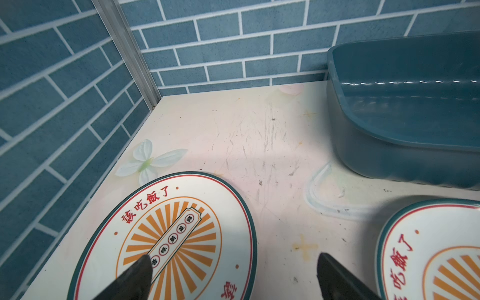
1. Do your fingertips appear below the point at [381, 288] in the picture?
No
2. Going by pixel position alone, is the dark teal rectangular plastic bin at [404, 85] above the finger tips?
Yes
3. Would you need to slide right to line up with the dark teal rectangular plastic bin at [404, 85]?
Yes
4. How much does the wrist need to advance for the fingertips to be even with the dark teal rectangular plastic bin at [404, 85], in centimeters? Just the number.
25
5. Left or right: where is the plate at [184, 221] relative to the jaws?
left
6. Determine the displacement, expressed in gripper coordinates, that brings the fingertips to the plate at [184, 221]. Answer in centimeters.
6 left, 6 down and 9 forward
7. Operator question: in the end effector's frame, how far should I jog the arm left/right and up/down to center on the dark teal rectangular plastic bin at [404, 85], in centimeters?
30 right and 7 up
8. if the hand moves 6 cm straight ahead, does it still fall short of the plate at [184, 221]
Yes
